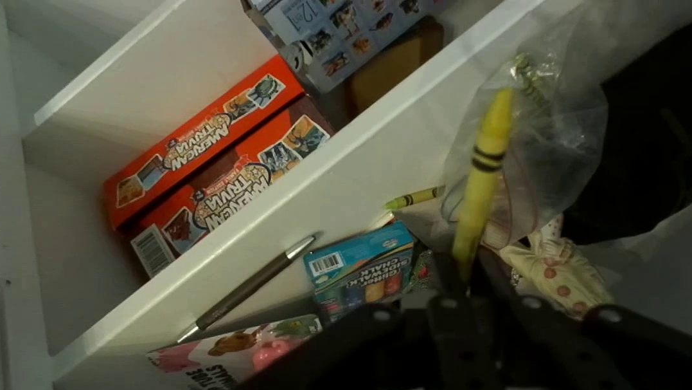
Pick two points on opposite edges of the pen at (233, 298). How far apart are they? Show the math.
Physical size ≈ 13.9 cm
Opposite edges: (178, 342), (318, 232)
Apparent size = sqrt((318 - 178)^2 + (342 - 232)^2) = 178 px
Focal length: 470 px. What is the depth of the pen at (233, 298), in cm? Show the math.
Distance from the camera = focal length * physical size / apparent size = 470 * 13.9 / 178 = 36.7 cm
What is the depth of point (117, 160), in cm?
55.8
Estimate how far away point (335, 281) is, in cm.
37.1
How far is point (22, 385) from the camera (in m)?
0.317
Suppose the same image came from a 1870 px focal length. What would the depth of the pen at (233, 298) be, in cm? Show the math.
Distance from the camera = focal length * physical size / apparent size = 1870 * 13.9 / 178 = 146.0 cm
